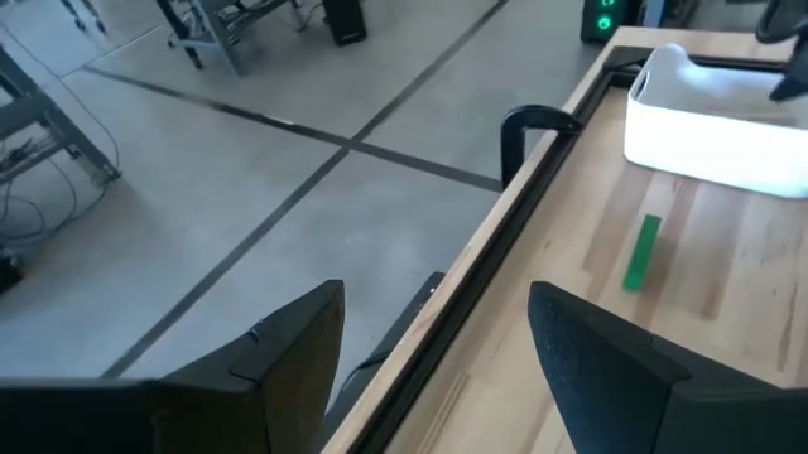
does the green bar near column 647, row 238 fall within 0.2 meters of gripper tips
Nope.
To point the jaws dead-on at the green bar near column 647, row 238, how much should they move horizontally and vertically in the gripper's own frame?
0.214 meters to the right and 0.082 meters down.
